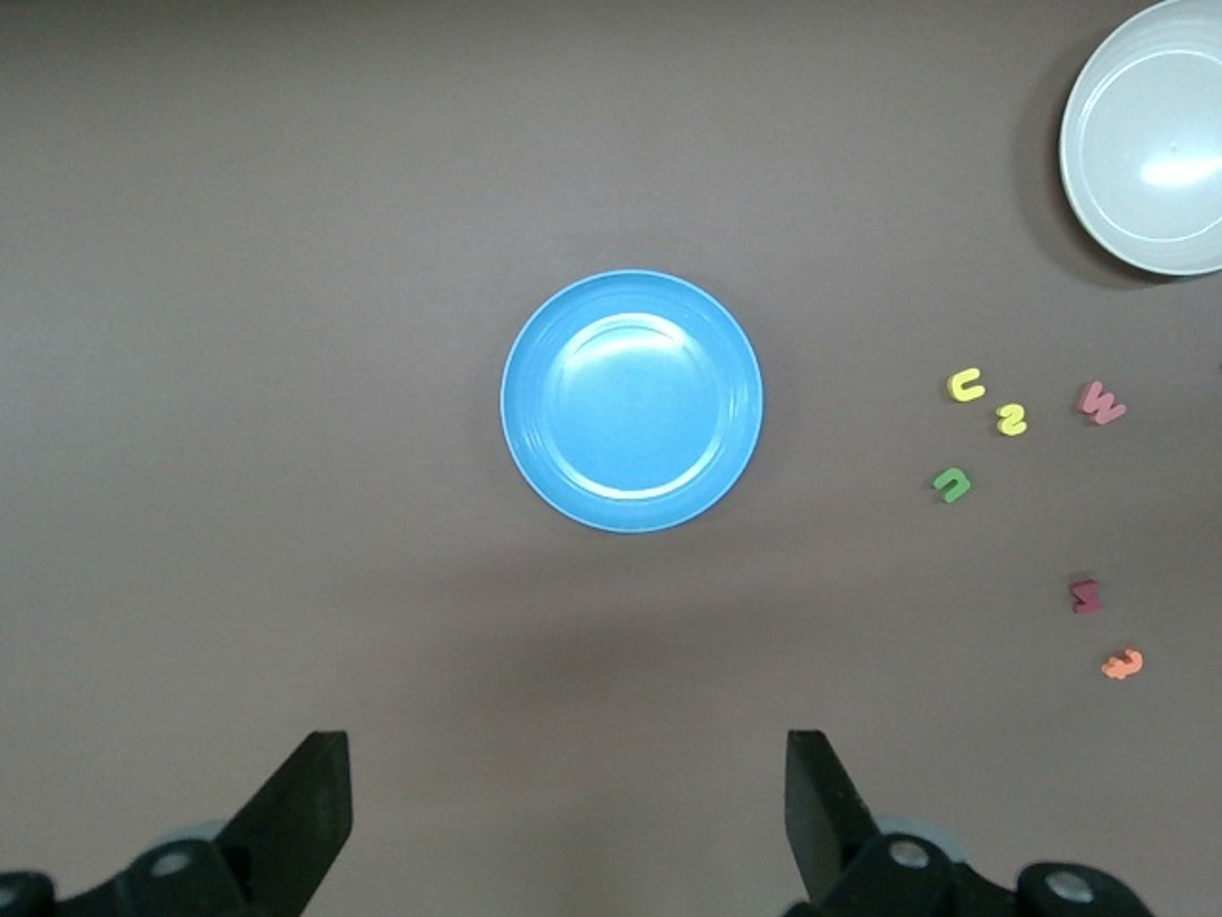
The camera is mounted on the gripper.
**Question:** How wide is the blue plate from the gripper's point of view (inches)? Just the number.
**Answer:** 8

